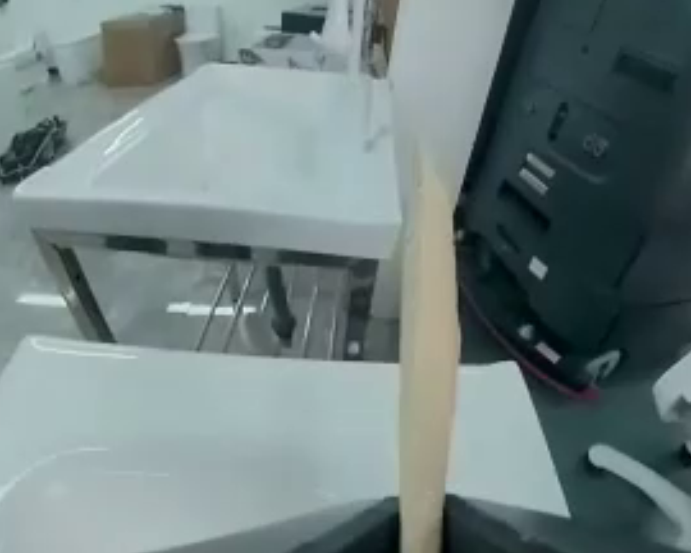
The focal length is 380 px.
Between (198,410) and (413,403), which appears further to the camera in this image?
(198,410)

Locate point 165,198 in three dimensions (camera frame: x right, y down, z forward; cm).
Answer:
(-19.2, -8.3, 40.4)

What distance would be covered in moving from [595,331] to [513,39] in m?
0.702

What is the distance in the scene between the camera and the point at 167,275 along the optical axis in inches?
54.20

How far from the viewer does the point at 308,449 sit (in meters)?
0.230

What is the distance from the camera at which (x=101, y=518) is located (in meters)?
0.193

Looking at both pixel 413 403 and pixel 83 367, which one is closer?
pixel 413 403

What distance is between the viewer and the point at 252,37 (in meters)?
3.917

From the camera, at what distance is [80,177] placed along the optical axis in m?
0.466

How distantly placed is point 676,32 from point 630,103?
0.467ft

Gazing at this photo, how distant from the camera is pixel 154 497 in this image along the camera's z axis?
8.01 inches

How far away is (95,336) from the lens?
0.572 meters

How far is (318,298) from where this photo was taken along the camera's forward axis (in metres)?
1.150

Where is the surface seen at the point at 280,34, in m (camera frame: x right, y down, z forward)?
(-0.280, -0.941, 1.423)

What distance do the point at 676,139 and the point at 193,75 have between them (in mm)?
992

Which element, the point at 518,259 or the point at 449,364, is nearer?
the point at 449,364

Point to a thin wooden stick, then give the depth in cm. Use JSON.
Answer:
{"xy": [426, 352], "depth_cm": 10.5}

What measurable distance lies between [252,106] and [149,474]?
700 millimetres
